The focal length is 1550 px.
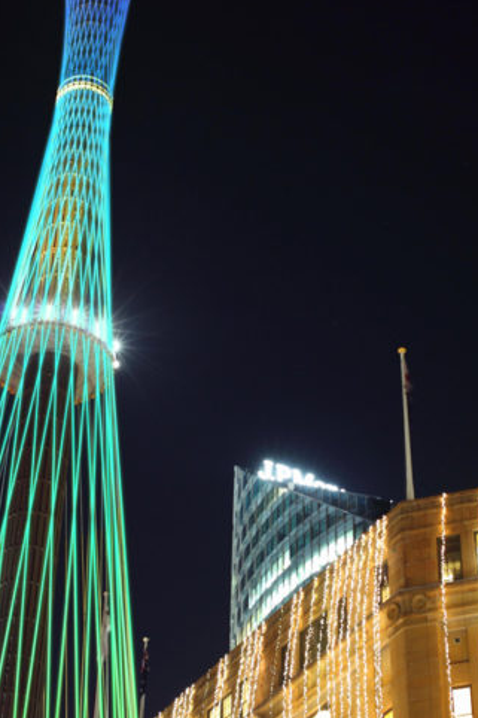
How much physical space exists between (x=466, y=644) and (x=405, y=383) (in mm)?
15269

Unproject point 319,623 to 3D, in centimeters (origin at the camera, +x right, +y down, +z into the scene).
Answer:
(392, 1292, 7526)

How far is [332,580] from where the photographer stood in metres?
75.3

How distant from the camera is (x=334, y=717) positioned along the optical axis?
2781 inches

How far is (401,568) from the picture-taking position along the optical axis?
225 ft

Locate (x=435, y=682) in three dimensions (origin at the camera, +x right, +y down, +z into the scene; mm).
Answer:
(8294, 13703, 64852)

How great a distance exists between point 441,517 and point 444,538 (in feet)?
3.23

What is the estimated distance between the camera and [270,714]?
76953 mm

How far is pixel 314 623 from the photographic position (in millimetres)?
75647

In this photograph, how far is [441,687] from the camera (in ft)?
212

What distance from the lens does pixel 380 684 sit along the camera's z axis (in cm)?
6746

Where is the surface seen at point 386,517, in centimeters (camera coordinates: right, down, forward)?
(681, 736, 7131)

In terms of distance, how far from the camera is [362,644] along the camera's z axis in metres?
70.0

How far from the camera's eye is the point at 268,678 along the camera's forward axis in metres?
78.2
